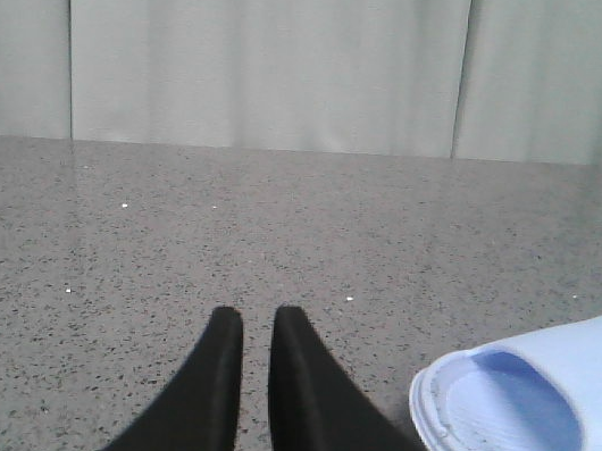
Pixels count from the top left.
**Question:** From the wrist cam's point of view, where is the slipper seen at 531,410 relative to the gripper's aim, horizontally and vertically, in cm?
**Answer:** 11.2 cm to the right; 9.4 cm down

**Question:** How far must I push the gripper forward so the fingertips line up with the slipper seen at 531,410, in cm?
**Answer:** 8.5 cm

